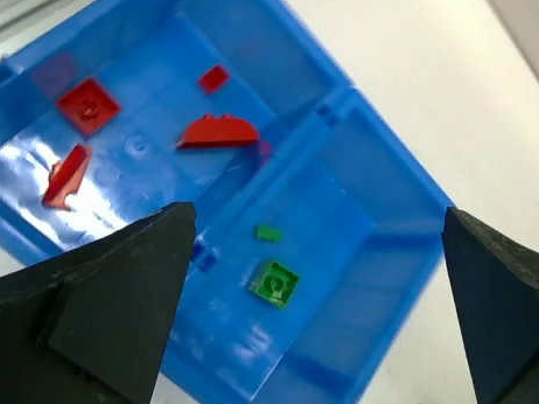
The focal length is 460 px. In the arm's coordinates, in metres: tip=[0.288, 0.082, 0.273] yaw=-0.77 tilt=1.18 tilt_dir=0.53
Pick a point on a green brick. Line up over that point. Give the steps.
Green brick: at (273, 283)
Going straight down, the gripper lands at: (154, 243)
Offset right in the image ≈ 0.100 m
Offset up in the image ≈ -0.031 m
Image right, in the arm's axes = (cos(yaw), sin(yaw)) = (cos(-0.77), sin(-0.77)) = (0.718, -0.696)
Image up, in the arm's axes = (-sin(yaw), cos(yaw)) = (0.696, 0.718)
Move = offset right × image right + offset up × image up = 0.100 × (0.718, -0.696) + (-0.031) × (0.696, 0.718) = (0.050, -0.092) m
Target = tip + move = (0.288, 0.082) + (0.050, -0.092) = (0.338, -0.010) m
Length of the move = √(0.050² + (-0.092)²) = 0.105 m
Lined up to begin with (within 0.02 m)? 0.105 ≥ 0.02, so no
